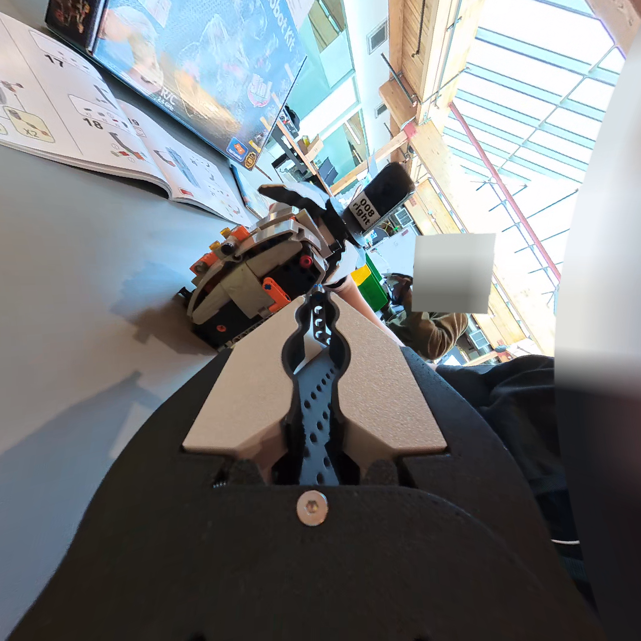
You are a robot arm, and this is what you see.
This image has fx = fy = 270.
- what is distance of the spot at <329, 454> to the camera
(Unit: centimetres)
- 24.4 centimetres.
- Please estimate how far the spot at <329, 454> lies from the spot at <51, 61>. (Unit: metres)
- 0.392 metres.
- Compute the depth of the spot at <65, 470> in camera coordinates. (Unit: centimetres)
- 11.0 centimetres.
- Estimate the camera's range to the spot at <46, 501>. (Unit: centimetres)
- 10.1 centimetres.
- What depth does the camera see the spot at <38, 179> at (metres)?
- 0.166 metres.
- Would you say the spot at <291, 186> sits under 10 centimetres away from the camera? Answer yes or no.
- No.
